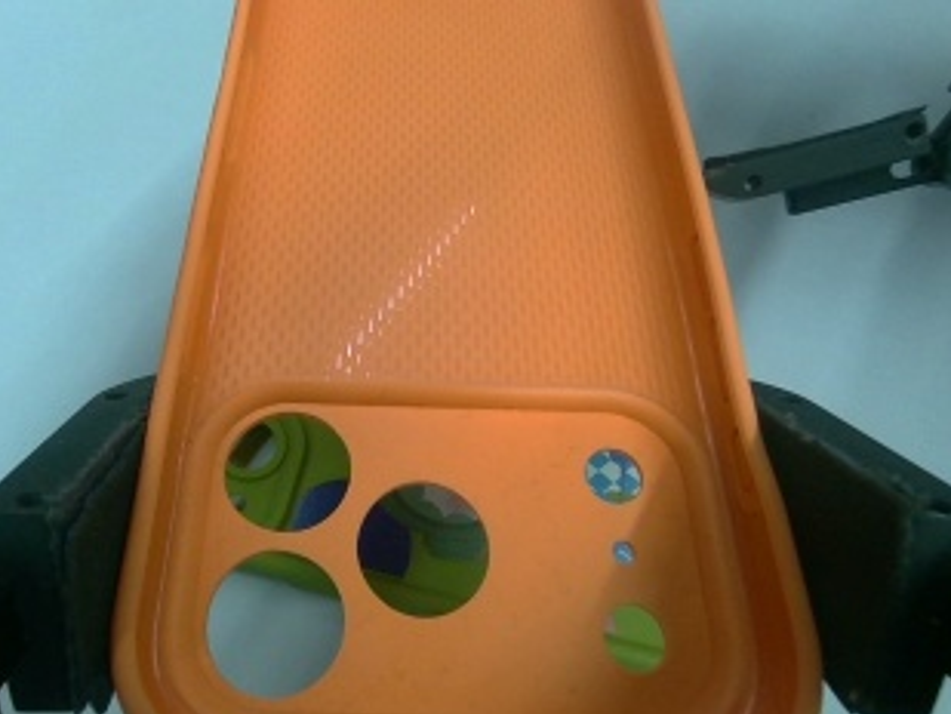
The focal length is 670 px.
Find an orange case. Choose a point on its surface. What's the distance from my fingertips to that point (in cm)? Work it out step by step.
Where the fingertips would meet: at (438, 413), depth ≈ 11.4 cm
Orange case: at (450, 284), depth ≈ 9.1 cm
Forward = object depth - fingertip depth = 9.1 - 11.4 = -2.3 cm
Right of the fingertips ≈ 0.0 cm
Down from the fingertips ≈ -1.9 cm
Total distance = √(forward² + right² + down²) = √((-2.3)² + 0.0² + (-1.9)²) = 3.0 cm
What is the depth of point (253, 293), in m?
0.089
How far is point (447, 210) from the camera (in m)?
0.097
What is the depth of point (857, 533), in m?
0.065
